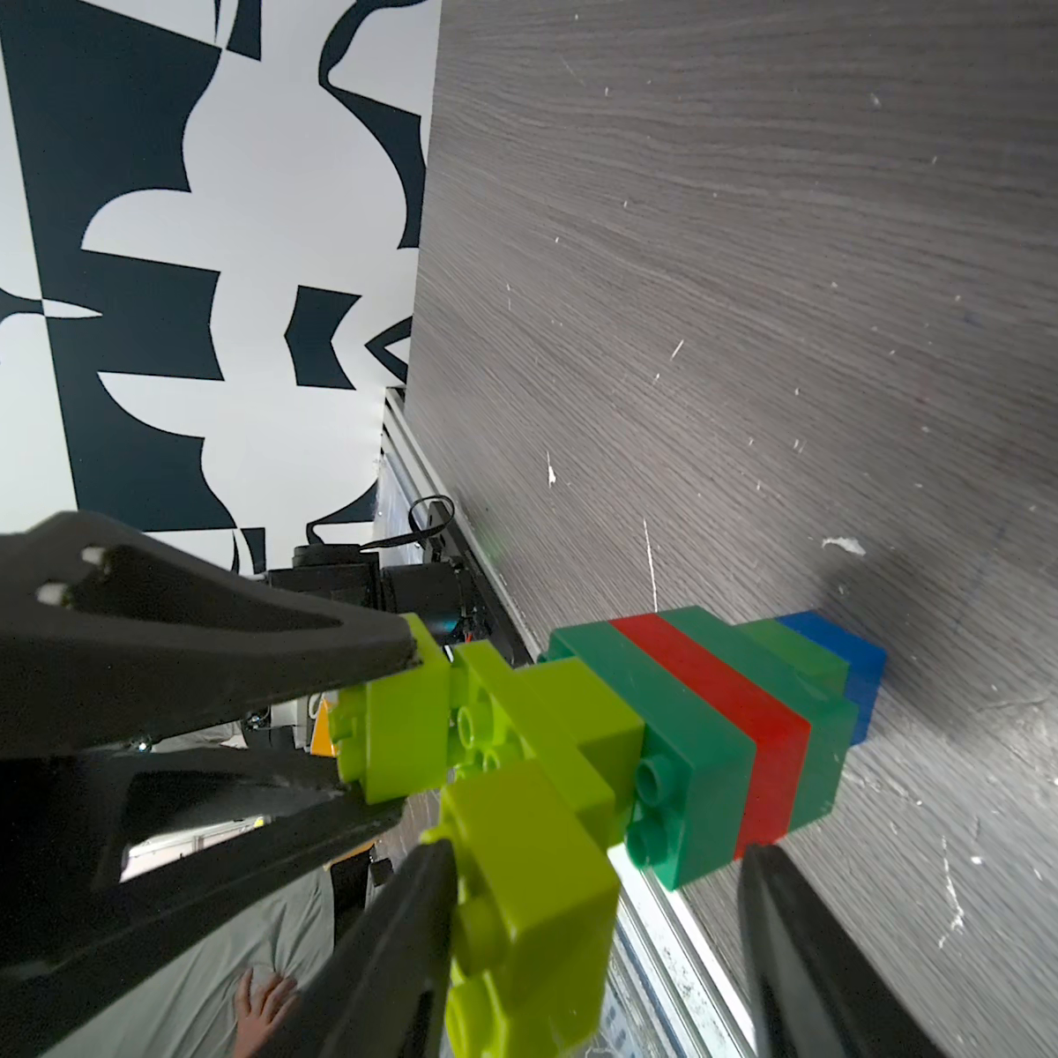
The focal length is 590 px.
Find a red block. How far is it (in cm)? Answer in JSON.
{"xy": [772, 725], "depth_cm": 14.3}
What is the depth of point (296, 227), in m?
0.58
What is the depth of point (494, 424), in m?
0.45
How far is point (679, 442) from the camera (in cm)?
27.1
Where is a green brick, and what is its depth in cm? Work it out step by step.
Pixel: (813, 659)
Edges: (753, 621), (845, 683)
Size in the image = sqrt((845 - 753)**2 + (683 - 621)**2) = 111 px
Real size ~ 3.3 cm
Depth = focal length * real size / size in the image = 590 * 3.3 / 111 = 17.5 cm
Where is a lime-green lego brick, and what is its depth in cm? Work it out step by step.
Pixel: (537, 879)
Edges: (453, 919), (616, 900)
Size in the image = sqrt((616 - 453)**2 + (919 - 900)**2) = 164 px
Real size ~ 2.4 cm
Depth = focal length * real size / size in the image = 590 * 2.4 / 164 = 8.6 cm
